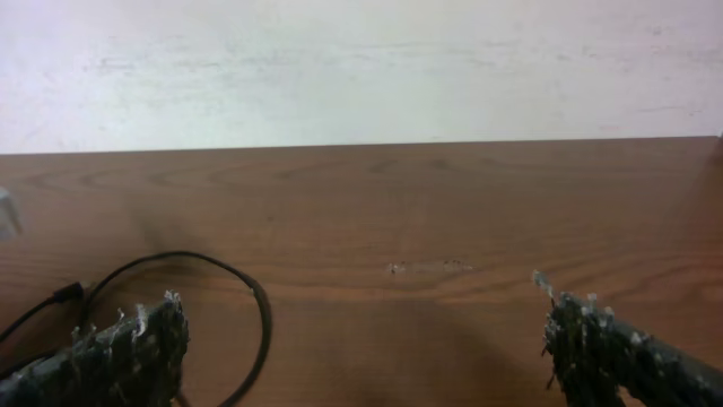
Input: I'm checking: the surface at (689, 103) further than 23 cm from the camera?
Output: yes
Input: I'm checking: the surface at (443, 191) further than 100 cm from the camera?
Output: no
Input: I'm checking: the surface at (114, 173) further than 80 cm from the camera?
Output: no
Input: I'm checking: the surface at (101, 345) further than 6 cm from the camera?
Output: yes
